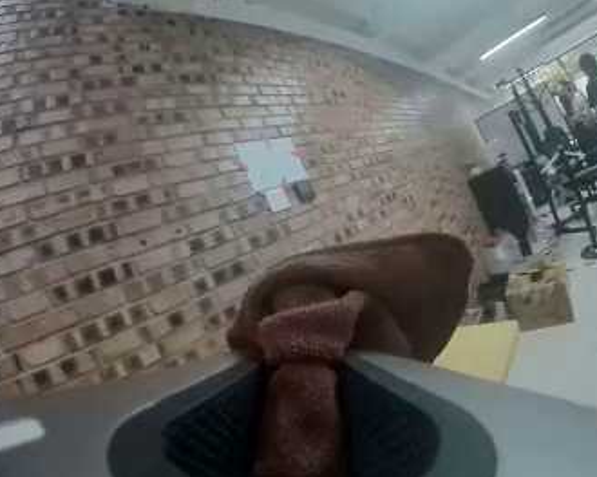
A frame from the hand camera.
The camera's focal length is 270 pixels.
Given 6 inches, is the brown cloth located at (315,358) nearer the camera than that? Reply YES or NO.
YES.

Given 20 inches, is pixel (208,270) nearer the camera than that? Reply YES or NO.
NO.

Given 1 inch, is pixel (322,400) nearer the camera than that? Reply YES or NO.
NO.

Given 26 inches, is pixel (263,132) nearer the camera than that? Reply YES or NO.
NO.

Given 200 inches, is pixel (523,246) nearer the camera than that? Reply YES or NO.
YES.

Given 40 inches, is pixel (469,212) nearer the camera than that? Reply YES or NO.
NO.

